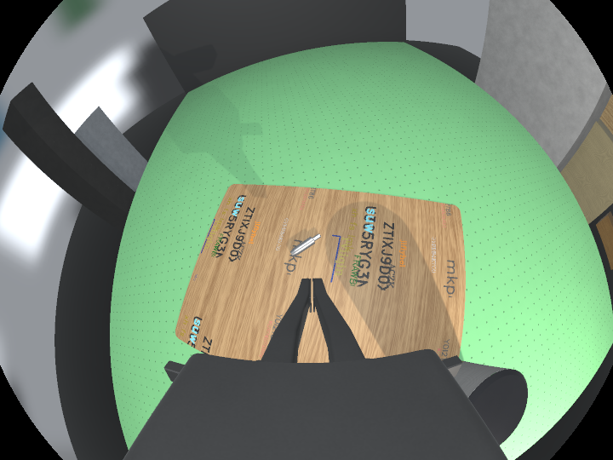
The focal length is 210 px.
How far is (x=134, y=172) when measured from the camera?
5.902 feet

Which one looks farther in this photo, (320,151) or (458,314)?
(320,151)

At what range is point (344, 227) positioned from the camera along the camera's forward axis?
26.7 cm

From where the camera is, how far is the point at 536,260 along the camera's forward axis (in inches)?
6.93

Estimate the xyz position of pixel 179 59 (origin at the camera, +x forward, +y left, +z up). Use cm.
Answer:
(57.9, 56.6, 75.9)

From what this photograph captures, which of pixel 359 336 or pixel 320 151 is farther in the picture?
pixel 320 151

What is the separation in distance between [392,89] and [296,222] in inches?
16.92

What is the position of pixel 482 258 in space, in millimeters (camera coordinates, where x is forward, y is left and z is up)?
(207, -235, -38)

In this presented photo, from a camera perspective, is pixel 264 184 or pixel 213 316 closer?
pixel 213 316

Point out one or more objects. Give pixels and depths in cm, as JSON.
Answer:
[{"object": "plug", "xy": [304, 245], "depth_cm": 25.5}, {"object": "can", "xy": [476, 382], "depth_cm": 8.2}]

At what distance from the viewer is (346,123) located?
14.40 inches

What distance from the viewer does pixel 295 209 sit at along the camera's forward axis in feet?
0.965

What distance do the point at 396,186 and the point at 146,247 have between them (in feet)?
1.515

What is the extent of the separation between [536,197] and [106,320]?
262.9 cm

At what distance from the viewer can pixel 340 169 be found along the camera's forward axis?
0.315 metres

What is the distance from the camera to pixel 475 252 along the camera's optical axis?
21.3 cm

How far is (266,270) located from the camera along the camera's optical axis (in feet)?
0.854

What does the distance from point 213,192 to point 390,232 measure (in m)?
0.302
